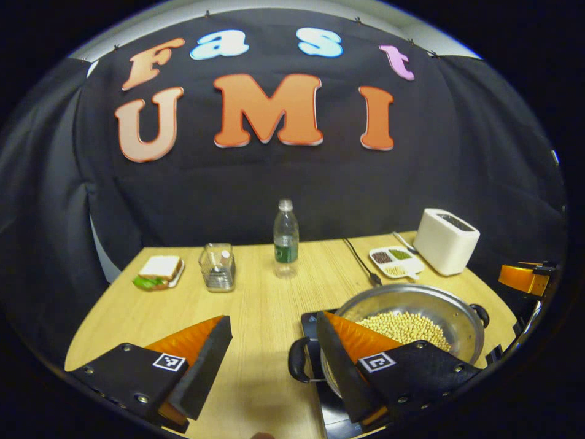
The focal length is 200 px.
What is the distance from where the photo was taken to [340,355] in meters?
0.077

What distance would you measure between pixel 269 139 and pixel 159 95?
1.617 ft

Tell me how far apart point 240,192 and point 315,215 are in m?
0.304

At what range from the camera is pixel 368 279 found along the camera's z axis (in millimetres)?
468

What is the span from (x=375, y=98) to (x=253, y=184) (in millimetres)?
613

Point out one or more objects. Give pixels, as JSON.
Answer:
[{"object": "steel pot", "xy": [461, 318]}, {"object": "wooden table", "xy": [253, 306]}, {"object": "plate", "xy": [174, 280]}, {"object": "water bottle", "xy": [285, 238]}, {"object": "white toaster", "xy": [446, 241]}, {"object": "wire holder", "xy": [217, 267]}]

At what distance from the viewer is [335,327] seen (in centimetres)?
11.1

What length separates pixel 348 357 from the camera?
0.073 meters

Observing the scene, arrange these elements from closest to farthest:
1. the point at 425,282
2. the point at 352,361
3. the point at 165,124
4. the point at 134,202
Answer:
the point at 352,361 < the point at 425,282 < the point at 165,124 < the point at 134,202

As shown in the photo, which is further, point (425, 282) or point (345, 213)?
point (345, 213)

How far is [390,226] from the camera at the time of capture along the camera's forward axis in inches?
31.83

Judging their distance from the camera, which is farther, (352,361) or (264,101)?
(264,101)

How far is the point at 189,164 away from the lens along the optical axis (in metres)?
0.632

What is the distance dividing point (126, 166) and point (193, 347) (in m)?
0.881

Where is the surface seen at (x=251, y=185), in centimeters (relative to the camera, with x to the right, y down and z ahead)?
(-14.8, -14.0, 69.4)

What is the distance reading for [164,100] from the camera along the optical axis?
483mm

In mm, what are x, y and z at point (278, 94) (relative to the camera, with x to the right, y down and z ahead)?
(-31, -486, 543)

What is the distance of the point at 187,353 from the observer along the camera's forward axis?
68 millimetres
